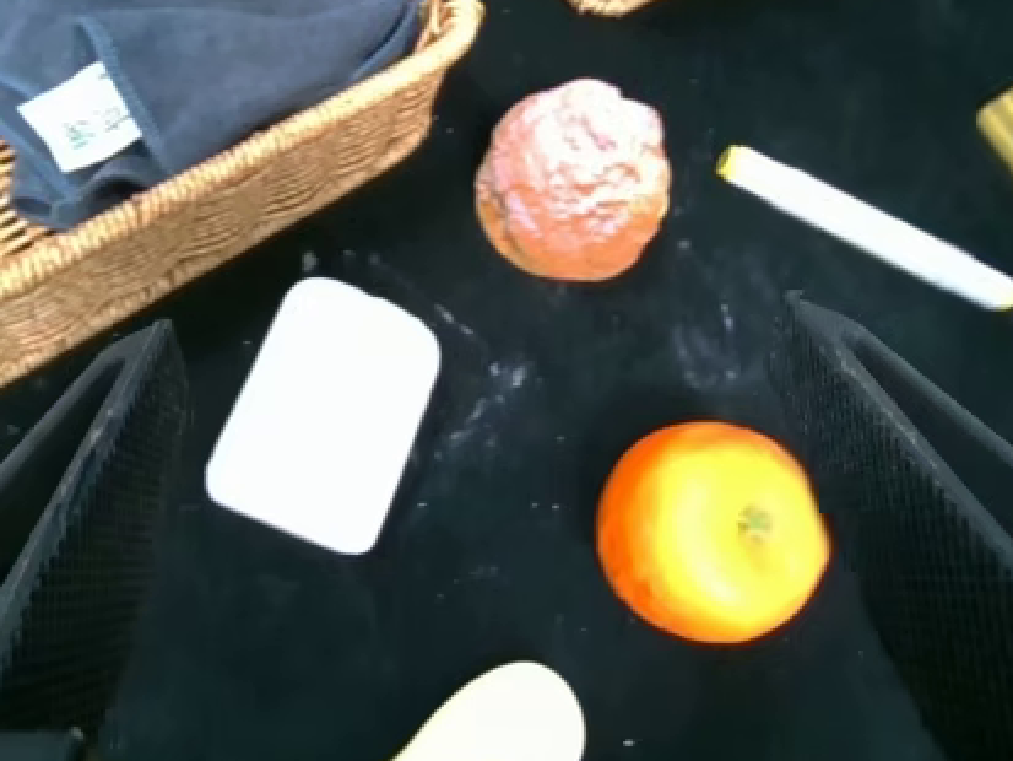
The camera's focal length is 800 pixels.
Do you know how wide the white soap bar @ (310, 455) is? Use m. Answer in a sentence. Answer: A gripper closing on the white soap bar @ (310, 455) needs an opening of about 0.06 meters.
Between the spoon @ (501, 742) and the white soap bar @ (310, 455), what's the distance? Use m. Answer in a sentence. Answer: The spoon @ (501, 742) and the white soap bar @ (310, 455) sit about 0.11 meters from each other.
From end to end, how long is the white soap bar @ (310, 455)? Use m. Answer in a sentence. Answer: The physical length of the white soap bar @ (310, 455) comes to roughly 0.08 meters.
